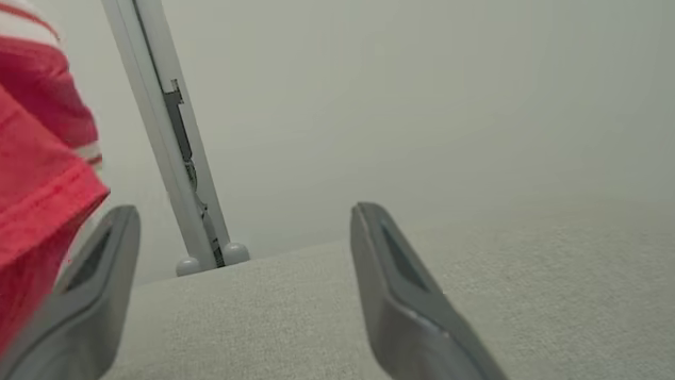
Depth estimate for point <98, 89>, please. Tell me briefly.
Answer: Close to 64.9cm.
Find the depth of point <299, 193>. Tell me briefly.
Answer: About 76.1cm from the camera.
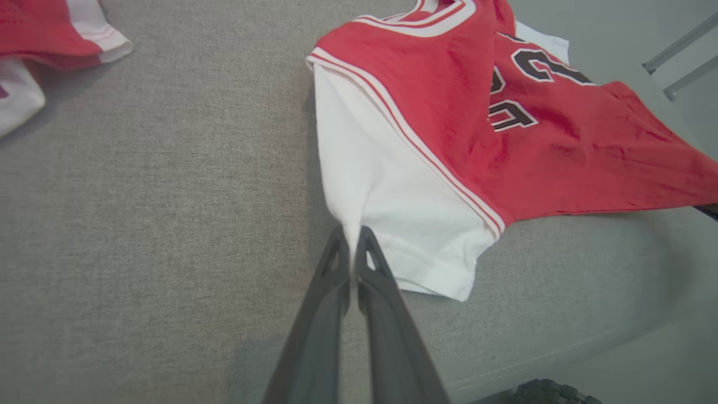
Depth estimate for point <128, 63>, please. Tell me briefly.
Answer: Close to 15.0cm.
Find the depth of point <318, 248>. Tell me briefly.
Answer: About 15.8cm from the camera.
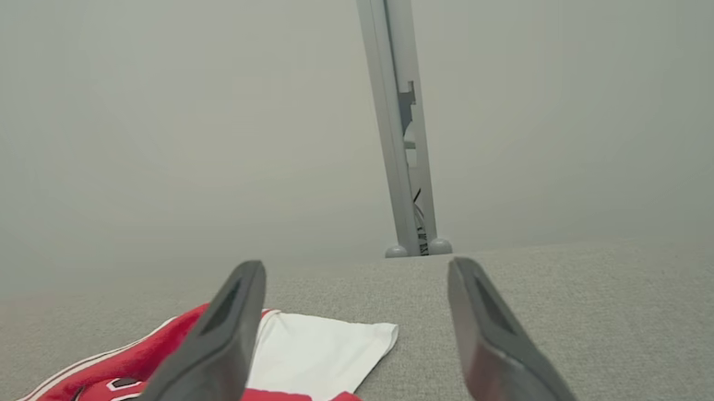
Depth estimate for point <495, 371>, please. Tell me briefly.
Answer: Close to 7.7cm.
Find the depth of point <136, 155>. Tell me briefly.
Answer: About 76.6cm from the camera.
